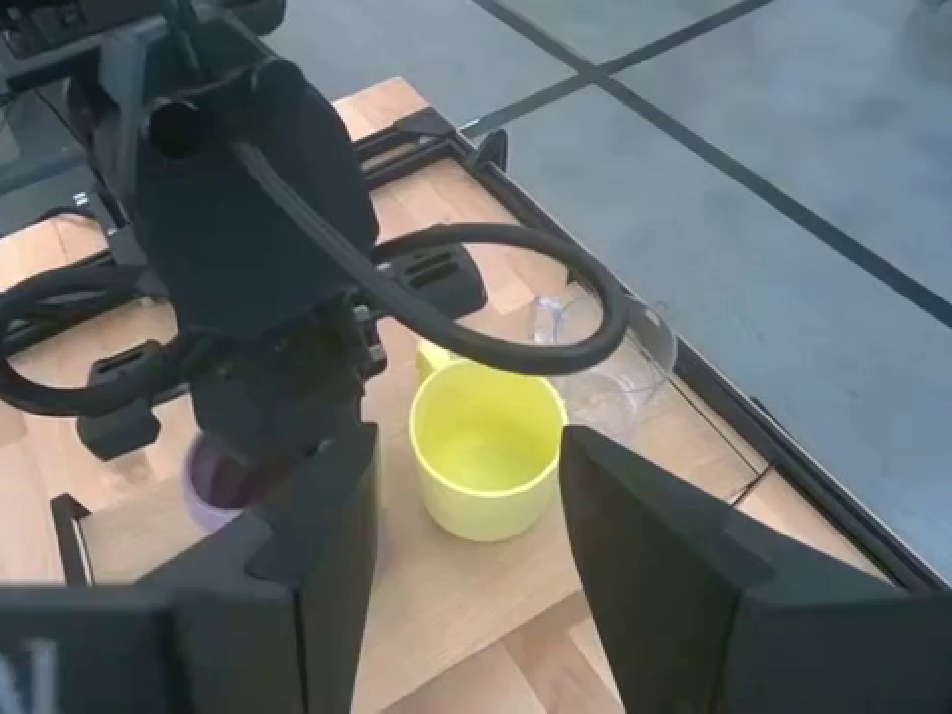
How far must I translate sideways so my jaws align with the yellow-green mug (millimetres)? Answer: 35 mm right, approximately.
